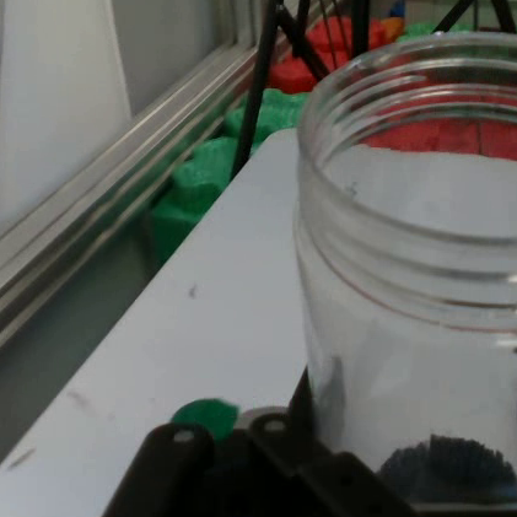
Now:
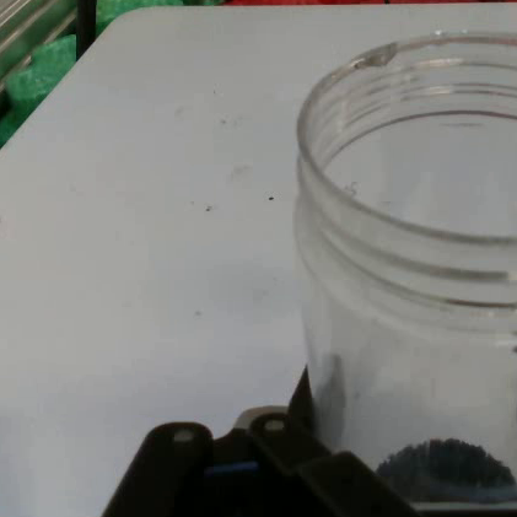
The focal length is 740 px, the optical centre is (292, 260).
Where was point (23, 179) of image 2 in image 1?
[210, 257]
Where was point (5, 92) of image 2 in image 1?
[171, 177]
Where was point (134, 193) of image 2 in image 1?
[292, 278]
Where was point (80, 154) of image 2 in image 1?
[250, 242]
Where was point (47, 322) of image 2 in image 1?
[237, 364]
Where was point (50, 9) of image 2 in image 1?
[207, 113]
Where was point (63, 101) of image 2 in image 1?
[233, 198]
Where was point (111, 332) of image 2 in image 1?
[282, 377]
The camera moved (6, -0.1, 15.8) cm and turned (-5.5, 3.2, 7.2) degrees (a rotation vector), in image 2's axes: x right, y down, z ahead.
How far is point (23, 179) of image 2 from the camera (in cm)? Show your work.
Match in image 1: (210, 257)
Lens distortion: small
Without the rotation = (210, 257) rotated by (5.5, -3.2, -7.2) degrees = (163, 199)
Disparity in x = 163 - 23 = 140 px
Pixels from centre = 163 - 292 = -129 px
Depth = (focal length * move right - pixels from centre * move ahead) / disparity = (740 * 6 - (-129) * 15.8) / 140 = (4440 - (-2038.2)) / 140 = 6478.2 / 140 = 46.3 cm
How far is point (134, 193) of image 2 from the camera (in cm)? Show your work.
Match in image 1: (292, 278)
Lens distortion: small
Without the rotation = (292, 278) rotated by (5.5, -3.2, -7.2) degrees = (248, 209)
Disparity in x = 248 - 134 = 114 px
Pixels from centre = 248 - 292 = -44 px
Depth = (focal length * move right - pixels from centre * move ahead) / disparity = (740 * 6 - (-44) * 15.8) / 114 = (4440 - (-695.2)) / 114 = 5135.2 / 114 = 45.0 cm
